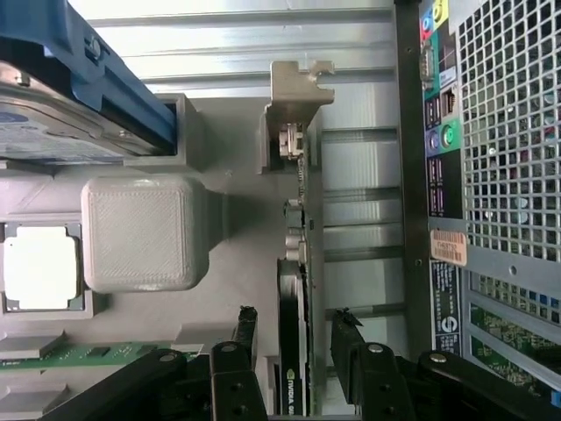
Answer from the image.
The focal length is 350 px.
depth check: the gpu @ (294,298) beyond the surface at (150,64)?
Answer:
No.
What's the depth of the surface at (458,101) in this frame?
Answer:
17.7 cm.
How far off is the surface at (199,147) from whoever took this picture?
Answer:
20.8 cm.
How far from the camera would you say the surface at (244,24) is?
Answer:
22.7 cm.
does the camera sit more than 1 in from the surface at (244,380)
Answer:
Yes.
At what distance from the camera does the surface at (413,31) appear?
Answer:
21.2 cm.
